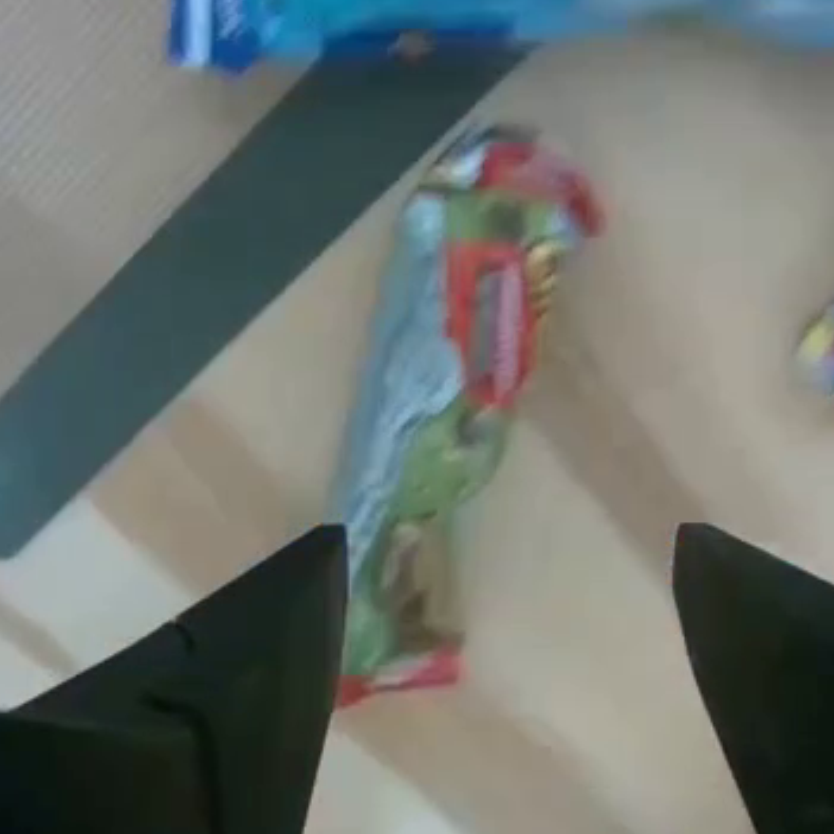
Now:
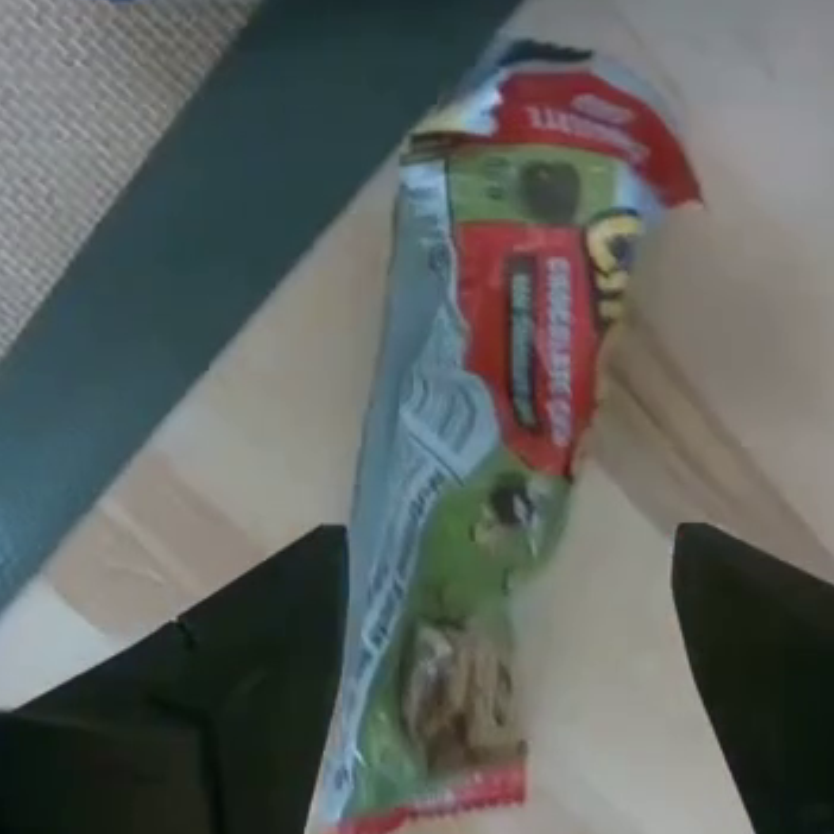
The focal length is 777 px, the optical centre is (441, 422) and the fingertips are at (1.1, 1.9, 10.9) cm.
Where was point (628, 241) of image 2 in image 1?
[557, 255]
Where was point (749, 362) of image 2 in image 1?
[635, 346]
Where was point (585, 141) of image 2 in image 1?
[531, 183]
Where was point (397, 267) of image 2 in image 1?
[394, 267]
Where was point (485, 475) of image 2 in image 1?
[451, 413]
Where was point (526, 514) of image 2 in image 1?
[479, 440]
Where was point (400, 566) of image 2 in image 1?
[388, 472]
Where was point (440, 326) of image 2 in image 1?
[426, 309]
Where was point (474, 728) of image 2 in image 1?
[427, 612]
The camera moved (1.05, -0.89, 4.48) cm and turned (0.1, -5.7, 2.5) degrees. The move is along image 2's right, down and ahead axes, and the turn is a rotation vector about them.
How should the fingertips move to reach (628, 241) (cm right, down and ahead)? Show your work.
Same point in image 1: (557, 255)
Lens distortion: small
Corrected for the turn = (557, 255) rotated by (-0.1, 5.7, -2.5) degrees = (630, 246)
Disparity in y = 246 - 241 = 5 px, too small to triangulate
Depth by eye ≈ 10.0 cm
Right of the camera = (x - centre x) * depth / focal length = (628 - 441) * 10.0 / 777 = 2.4 cm
Down from the camera = (y - centre y) * depth / focal length = (241 - 422) * 10.0 / 777 = -2.3 cm
From the fingertips = (right, down, depth) - fingertips = (2.4, -2.3, 10.0) - (1.1, 1.9, 10.9) = (1.3, -4.2, -0.9) cm
Between the fingers? no
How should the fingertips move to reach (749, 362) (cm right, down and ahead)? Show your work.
Same point in image 1: (635, 346)
Lens distortion: small
Corrected for the turn = (635, 346) rotated by (-0.1, 5.7, -2.5) degrees = (716, 335)
Disparity in x = 716 - 749 = -33 px
Pixels from centre = 716 - 441 = 275 px
Depth = (focal length * move right - pixels from centre * move ahead) / disparity = (777 * 1.05 - 275 * 4.48) / (-33) = (815.85 - 1232) / (-33) = -416.15 / (-33) = 12.6 cm
Right of the camera = (x - centre x) * depth / focal length = (749 - 441) * 12.6 / 777 = 5.0 cm
Down from the camera = (y - centre y) * depth / focal length = (362 - 422) * 12.6 / 777 = -1.0 cm
From the fingertips = (right, down, depth) - fingertips = (5.0, -1.0, 12.6) - (1.1, 1.9, 10.9) = (3.9, -2.9, 1.7) cm
Between the fingers? no
